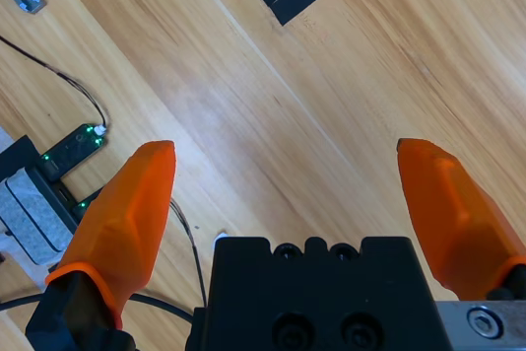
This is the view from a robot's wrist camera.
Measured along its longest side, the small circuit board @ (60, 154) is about 6.3 cm.
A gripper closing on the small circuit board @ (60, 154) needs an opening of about 2.3 cm.
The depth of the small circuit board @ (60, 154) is 31.6 cm.
